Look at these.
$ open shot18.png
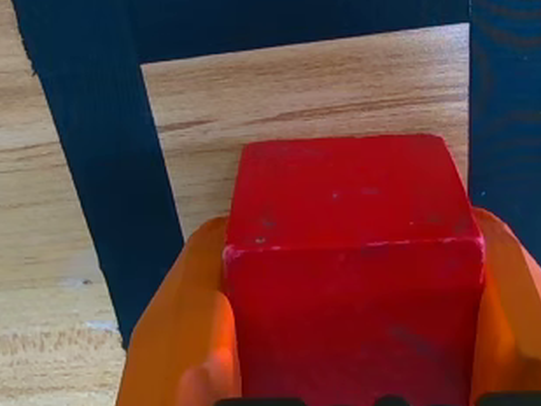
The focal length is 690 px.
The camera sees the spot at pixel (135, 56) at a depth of 0.13 m.
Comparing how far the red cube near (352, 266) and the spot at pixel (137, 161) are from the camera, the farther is the spot at pixel (137, 161).
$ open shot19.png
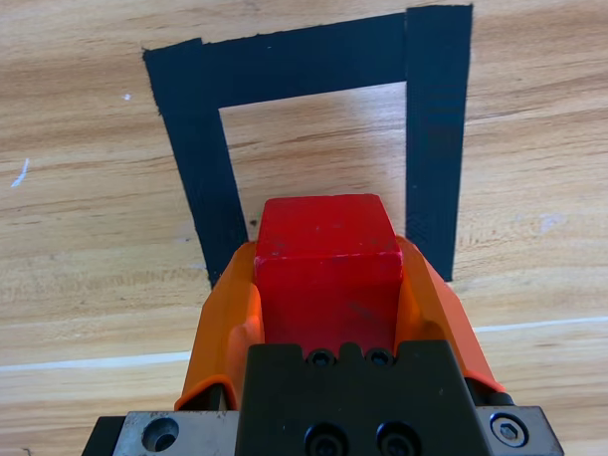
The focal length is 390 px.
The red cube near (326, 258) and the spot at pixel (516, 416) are 0.06 m apart.
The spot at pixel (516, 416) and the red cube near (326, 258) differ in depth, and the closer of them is the spot at pixel (516, 416).
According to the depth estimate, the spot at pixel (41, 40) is 0.12 m from the camera.
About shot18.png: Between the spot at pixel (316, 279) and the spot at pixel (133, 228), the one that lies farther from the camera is the spot at pixel (133, 228).
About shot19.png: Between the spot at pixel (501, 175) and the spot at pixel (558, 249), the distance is 0.04 m.
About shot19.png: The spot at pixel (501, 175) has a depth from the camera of 0.14 m.
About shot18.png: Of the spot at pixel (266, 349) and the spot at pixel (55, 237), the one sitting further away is the spot at pixel (55, 237).
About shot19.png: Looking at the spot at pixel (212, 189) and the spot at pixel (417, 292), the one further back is the spot at pixel (212, 189).
